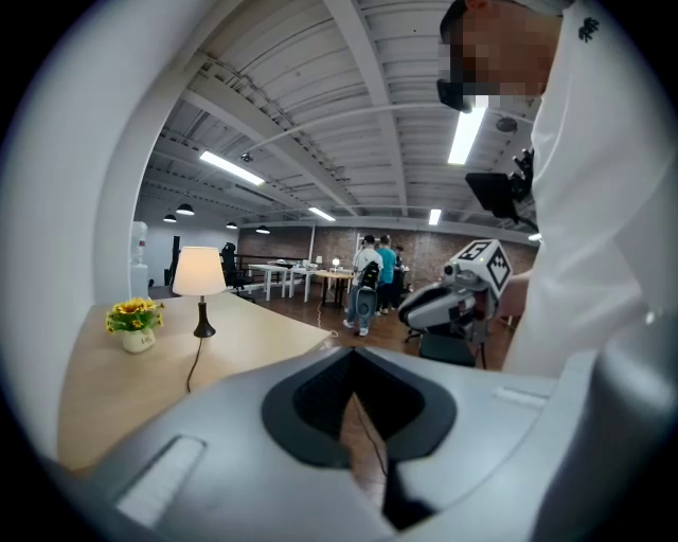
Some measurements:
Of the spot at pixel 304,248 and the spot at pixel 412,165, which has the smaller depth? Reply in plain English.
Out of the spot at pixel 304,248 and the spot at pixel 412,165, closest to the camera is the spot at pixel 412,165.
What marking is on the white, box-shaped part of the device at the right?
A black-and-white square marker pattern, like a fiducial tag.
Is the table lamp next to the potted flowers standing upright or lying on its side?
The table lamp is standing upright.
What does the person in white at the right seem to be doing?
They seem to be operating hand-held grippers beside a table, perhaps to record a demonstration.
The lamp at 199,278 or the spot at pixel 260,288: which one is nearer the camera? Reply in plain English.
Checking the lamp at 199,278 against the spot at pixel 260,288, the one with less depth is the lamp at 199,278.
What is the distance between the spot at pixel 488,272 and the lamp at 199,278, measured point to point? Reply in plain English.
From the spot at pixel 488,272 to the lamp at 199,278 it is 2.5 ft.
